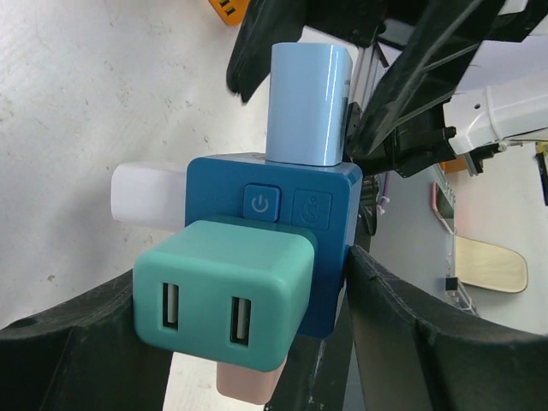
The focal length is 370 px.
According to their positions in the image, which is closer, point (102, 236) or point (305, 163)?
point (305, 163)

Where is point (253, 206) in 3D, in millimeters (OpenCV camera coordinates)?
(-7, 0, 125)

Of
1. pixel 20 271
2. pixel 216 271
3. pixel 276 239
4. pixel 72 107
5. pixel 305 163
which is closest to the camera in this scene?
pixel 216 271

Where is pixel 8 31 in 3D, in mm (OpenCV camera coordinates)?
(-162, -106, 227)

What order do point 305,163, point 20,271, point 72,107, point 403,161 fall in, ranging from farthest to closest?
point 403,161
point 72,107
point 20,271
point 305,163

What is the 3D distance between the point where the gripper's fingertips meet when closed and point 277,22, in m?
0.10

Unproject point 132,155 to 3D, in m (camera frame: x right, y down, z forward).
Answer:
(-0.106, -0.037, 0.278)

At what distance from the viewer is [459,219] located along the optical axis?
2.59m

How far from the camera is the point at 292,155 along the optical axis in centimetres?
13.3

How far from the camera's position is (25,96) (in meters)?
0.23

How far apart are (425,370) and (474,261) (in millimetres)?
2509

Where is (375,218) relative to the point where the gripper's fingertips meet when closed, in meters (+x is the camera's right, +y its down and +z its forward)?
(0.161, 0.002, 0.425)

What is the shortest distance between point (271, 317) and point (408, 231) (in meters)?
0.67

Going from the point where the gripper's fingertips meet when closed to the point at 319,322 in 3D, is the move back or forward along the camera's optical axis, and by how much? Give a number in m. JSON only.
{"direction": "back", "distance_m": 0.024}

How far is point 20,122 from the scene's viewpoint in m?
0.22

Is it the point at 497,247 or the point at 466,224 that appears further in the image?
the point at 466,224

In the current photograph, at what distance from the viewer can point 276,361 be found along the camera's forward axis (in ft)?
0.28

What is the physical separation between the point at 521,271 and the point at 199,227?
252.4cm

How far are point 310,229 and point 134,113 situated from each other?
216 mm

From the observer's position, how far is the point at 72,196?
239 mm

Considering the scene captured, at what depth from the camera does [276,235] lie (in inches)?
4.39

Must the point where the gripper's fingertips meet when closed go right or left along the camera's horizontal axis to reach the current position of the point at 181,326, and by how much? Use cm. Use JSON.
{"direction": "left", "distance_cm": 1.9}

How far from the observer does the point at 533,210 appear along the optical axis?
2.38 metres

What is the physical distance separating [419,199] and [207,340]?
772mm

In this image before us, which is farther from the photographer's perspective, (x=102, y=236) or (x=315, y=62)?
(x=102, y=236)

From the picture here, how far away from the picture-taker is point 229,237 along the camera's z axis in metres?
0.11

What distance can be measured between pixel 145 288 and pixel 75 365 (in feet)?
0.08
